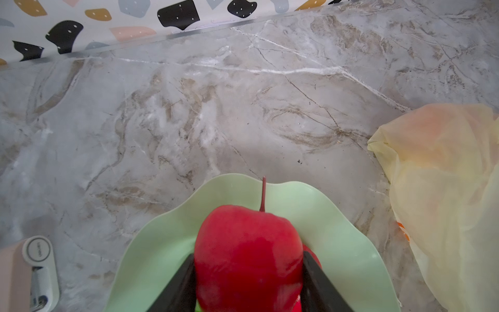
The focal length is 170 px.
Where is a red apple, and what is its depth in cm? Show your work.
Position in the image: (248, 247)
Edges: (195, 244), (302, 244)
Span in the image = 302 - 195 = 107 px
True span ≈ 4.9 cm
Depth = focal length * true span / span in the image = 170 * 4.9 / 107 = 7.8 cm
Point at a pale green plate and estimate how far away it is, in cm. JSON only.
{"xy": [162, 245], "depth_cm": 13.6}
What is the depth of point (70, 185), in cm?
18.9
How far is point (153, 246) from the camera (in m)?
0.13
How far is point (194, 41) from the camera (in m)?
0.25
